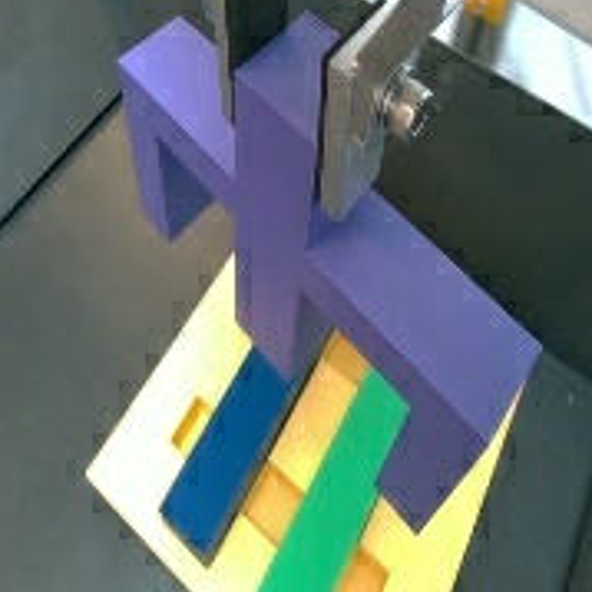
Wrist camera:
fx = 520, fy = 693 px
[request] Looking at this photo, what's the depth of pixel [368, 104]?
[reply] 11.0 centimetres
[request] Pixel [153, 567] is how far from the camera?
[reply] 38.4 centimetres
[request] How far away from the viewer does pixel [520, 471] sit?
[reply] 42.3 centimetres
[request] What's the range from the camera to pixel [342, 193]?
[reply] 13.1 centimetres
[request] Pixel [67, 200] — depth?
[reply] 50.6 centimetres
